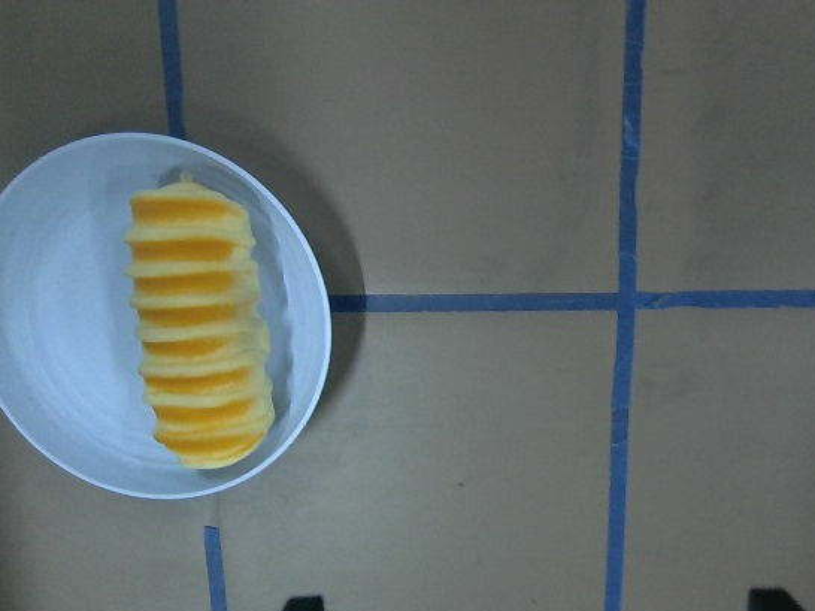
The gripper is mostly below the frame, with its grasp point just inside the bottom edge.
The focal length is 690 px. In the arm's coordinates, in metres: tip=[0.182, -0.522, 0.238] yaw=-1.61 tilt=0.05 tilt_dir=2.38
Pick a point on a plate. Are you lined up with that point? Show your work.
Plate: pixel (70, 350)
Where the gripper would land: (515, 396)
Error right in the picture ≈ -0.258 m
Error up in the picture ≈ 0.034 m
Picture right, in the arm's axes = (cos(yaw), sin(yaw)) = (cos(-1.61), sin(-1.61)) = (-0.039, -0.999)
Picture up, in the arm's axes = (-sin(yaw), cos(yaw)) = (0.999, -0.039)
Move = error right × picture right + error up × picture up = -0.258 × (-0.039, -0.999) + 0.034 × (0.999, -0.039) = (0.044, 0.256) m
Goal = tip + move = (0.182, -0.522) + (0.044, 0.256) = (0.226, -0.266) m
Distance to move = √(0.044² + 0.256²) = 0.260 m
Lined up (within 0.02 m)? 0.260 ≥ 0.02, so no
